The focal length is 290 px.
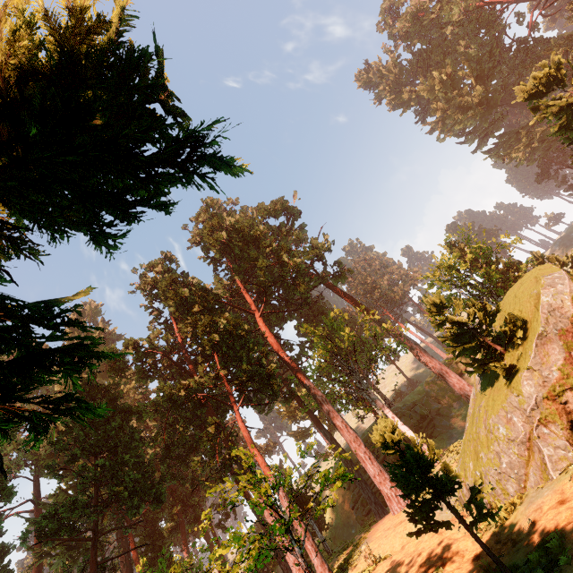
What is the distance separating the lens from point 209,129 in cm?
302

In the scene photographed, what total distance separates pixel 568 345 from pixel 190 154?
38.8 ft

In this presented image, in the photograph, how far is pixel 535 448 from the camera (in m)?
8.57

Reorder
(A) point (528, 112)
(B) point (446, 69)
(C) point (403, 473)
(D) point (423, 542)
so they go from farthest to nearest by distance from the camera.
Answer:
(A) point (528, 112) → (B) point (446, 69) → (D) point (423, 542) → (C) point (403, 473)

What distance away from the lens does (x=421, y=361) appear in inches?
1283

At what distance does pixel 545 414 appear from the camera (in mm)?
8617

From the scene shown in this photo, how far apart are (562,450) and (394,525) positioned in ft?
39.9

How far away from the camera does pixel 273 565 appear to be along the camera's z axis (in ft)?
112

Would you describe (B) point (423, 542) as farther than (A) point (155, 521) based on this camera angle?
No

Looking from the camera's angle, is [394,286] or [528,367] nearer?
[528,367]

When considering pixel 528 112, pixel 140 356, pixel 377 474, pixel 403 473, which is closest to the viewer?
pixel 403 473

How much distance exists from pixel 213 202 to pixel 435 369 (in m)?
36.6

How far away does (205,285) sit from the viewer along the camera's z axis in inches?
1261

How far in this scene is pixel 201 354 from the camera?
29.3 m

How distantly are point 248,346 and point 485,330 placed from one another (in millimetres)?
16207

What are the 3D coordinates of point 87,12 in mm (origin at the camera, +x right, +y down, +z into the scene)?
(-1721, -2370, 2475)

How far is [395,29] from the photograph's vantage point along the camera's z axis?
60281 millimetres

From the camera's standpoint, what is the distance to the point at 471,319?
11695 mm

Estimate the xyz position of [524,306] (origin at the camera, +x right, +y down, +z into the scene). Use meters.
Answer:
(9.26, 0.78, 11.16)

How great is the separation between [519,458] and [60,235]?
1267cm

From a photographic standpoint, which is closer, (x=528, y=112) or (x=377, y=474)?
(x=377, y=474)

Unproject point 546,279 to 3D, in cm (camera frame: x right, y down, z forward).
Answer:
(972, -25, 1071)

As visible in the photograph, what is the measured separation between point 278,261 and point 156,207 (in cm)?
2887
